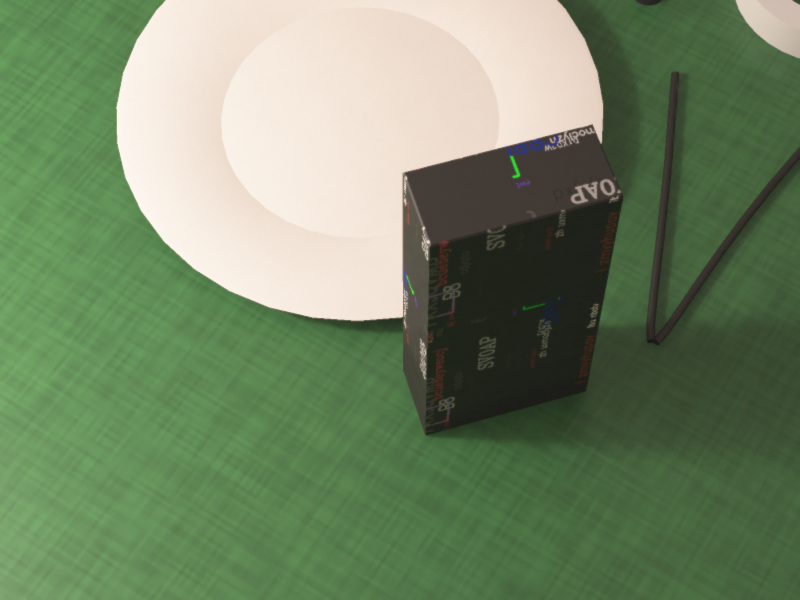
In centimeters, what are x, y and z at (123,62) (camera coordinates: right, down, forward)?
(-15.7, -13.5, 106.3)

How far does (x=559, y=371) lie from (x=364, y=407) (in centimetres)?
10.3

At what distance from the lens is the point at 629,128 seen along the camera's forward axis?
1040 millimetres

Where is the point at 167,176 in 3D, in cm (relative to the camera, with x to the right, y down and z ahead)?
(-12.6, -6.7, 101.1)

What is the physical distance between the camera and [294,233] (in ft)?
3.283

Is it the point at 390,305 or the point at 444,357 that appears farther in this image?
the point at 390,305

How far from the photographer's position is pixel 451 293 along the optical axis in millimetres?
825

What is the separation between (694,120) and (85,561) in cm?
41.2

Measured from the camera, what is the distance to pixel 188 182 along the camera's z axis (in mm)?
1010

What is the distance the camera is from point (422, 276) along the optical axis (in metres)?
0.823

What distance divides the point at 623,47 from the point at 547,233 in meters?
0.294

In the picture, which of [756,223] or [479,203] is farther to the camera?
[756,223]

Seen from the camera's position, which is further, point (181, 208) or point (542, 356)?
point (181, 208)

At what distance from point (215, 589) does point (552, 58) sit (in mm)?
356

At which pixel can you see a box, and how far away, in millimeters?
(505, 276), 826 millimeters

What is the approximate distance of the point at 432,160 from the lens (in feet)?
3.364

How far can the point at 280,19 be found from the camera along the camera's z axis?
1071mm

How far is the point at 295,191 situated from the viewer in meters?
1.016
